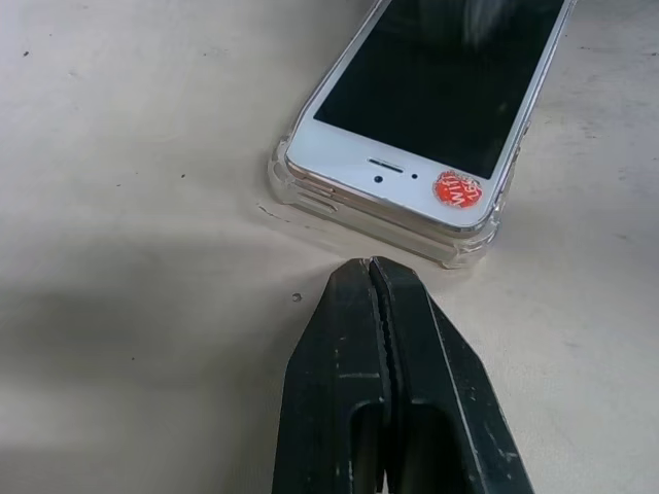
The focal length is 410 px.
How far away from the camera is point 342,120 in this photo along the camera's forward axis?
0.365ft

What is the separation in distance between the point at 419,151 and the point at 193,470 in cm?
9.0

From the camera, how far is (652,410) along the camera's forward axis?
8.8 centimetres

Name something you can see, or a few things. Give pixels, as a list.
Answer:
- white smartphone (437, 97)

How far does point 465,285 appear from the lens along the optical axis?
10.1 cm

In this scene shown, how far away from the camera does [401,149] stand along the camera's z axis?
0.107m

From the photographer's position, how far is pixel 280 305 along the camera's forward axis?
0.097 meters

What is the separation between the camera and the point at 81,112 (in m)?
0.122

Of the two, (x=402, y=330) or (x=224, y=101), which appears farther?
(x=224, y=101)

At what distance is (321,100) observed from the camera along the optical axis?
11.4cm

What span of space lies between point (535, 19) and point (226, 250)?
0.120 meters

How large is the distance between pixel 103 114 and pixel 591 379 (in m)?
0.149

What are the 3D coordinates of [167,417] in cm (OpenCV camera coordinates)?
(-3.4, 3.5, 8.4)

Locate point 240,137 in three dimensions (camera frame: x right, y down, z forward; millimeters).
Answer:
(-26, -32, 118)

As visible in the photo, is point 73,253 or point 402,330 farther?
point 73,253

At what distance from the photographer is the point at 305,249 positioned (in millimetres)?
104

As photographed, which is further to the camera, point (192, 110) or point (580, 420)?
point (192, 110)
